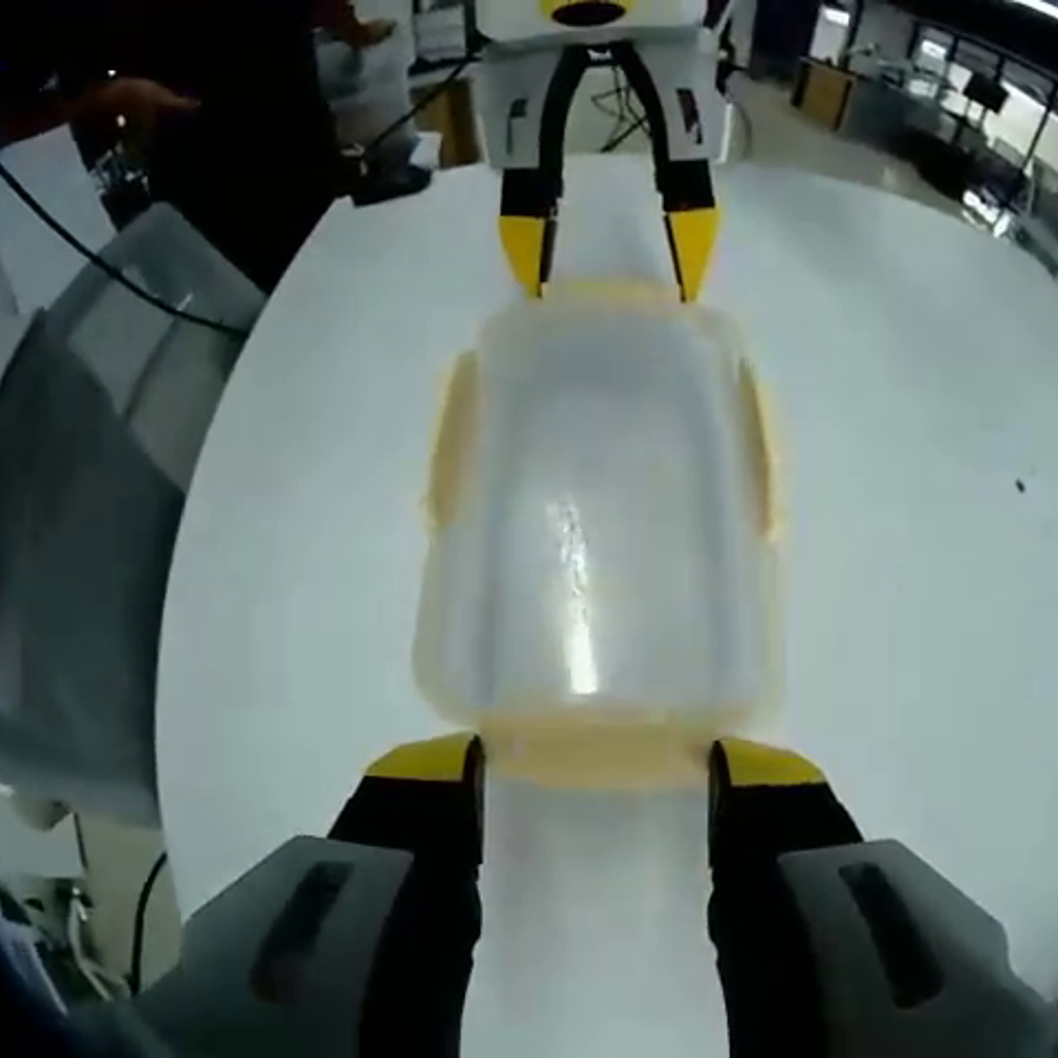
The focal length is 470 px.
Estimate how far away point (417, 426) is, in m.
0.245
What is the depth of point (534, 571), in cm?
19.0
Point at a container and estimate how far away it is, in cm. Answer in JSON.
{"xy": [598, 607], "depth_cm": 18.3}
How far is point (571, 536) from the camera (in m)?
0.197
